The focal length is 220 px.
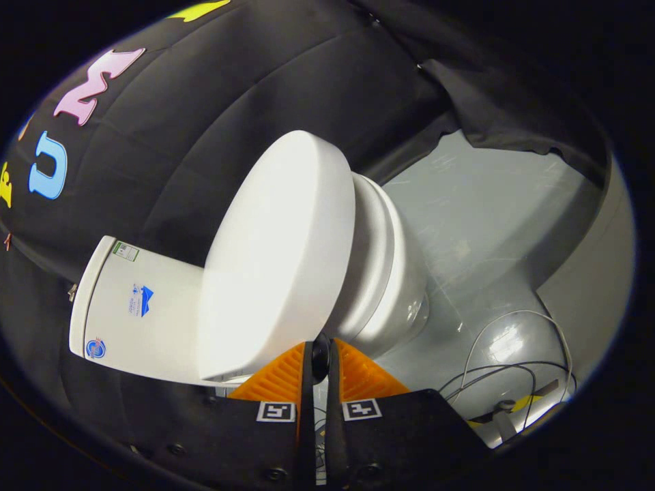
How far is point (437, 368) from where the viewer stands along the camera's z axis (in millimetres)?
412

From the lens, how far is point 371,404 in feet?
0.20

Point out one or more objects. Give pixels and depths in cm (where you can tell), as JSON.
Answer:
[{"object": "black cloth wall", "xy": [227, 110], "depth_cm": 46.3}, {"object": "pale grey floor", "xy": [486, 224], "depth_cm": 49.9}, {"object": "toilet lid", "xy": [282, 251]}, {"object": "small square marker", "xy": [275, 411], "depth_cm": 5.6}]

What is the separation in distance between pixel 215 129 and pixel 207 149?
0.07 m

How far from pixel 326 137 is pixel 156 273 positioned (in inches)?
25.69

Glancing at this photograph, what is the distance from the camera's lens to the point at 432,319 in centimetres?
48.9

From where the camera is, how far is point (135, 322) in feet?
0.98

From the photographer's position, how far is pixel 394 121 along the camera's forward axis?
0.64 meters

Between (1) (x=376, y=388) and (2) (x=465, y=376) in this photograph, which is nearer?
(1) (x=376, y=388)

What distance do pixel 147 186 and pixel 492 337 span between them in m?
1.08

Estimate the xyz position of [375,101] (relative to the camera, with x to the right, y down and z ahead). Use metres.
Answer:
(0.164, -0.534, 0.568)

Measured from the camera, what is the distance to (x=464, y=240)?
1.718 ft

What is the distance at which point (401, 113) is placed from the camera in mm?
620

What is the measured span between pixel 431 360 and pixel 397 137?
80.8 cm

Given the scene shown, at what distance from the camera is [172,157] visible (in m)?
0.50

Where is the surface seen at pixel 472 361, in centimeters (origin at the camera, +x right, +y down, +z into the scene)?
(34.4, 29.9, 36.8)

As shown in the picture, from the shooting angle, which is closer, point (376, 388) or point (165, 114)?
point (376, 388)

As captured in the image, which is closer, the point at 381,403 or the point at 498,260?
the point at 381,403
